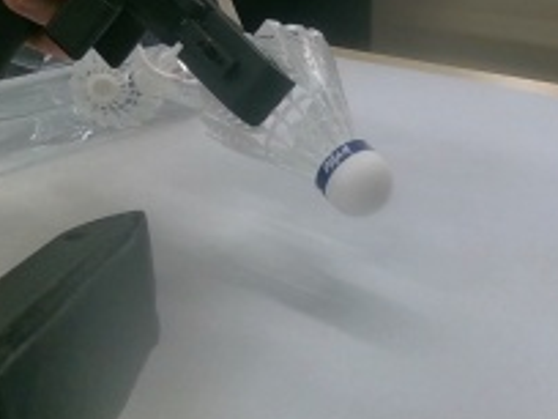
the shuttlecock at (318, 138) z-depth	221 mm
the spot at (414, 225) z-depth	289 mm
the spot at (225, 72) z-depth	223 mm
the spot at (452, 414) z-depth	183 mm
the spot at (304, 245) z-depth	284 mm
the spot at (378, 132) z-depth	403 mm
